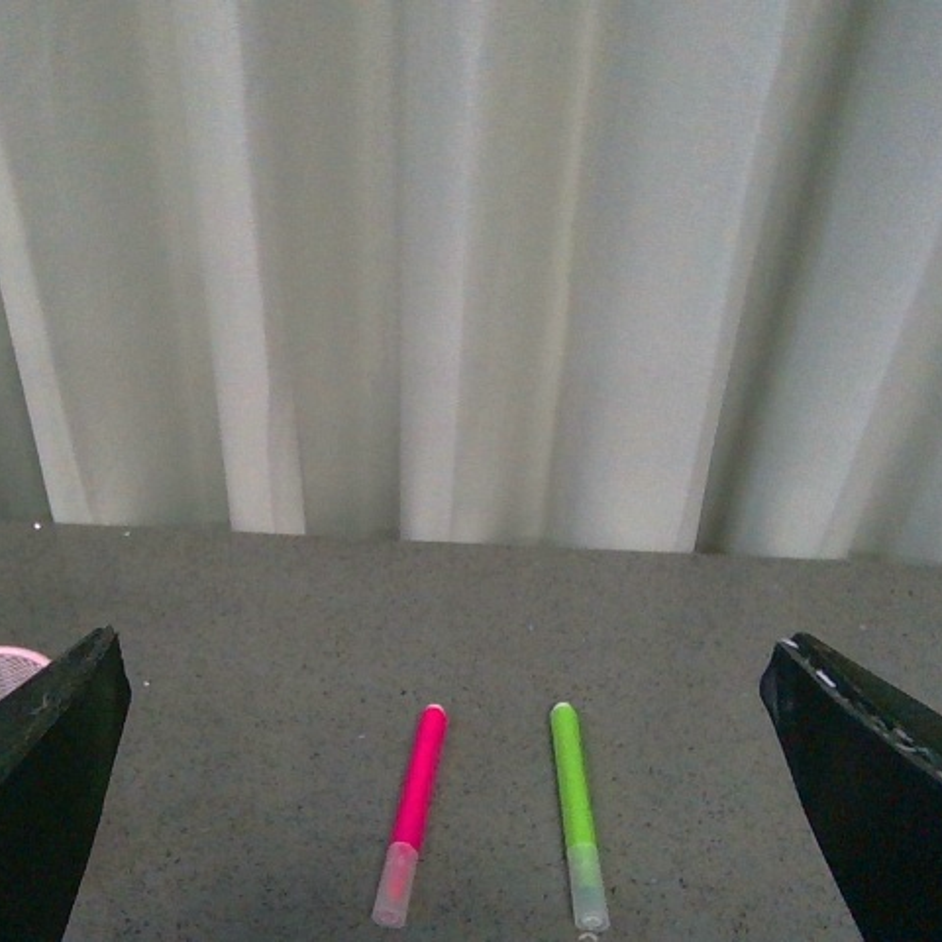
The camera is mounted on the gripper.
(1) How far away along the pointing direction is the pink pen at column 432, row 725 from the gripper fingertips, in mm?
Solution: 246 millimeters.
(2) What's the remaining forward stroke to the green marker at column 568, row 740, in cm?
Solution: 23.3 centimeters.
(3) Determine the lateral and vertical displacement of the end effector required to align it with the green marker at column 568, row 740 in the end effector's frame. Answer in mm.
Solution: 104 millimeters to the right / 279 millimeters down.
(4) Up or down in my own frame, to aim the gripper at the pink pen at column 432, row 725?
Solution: Down.
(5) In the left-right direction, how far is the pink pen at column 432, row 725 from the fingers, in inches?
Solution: 1.1 inches to the right.
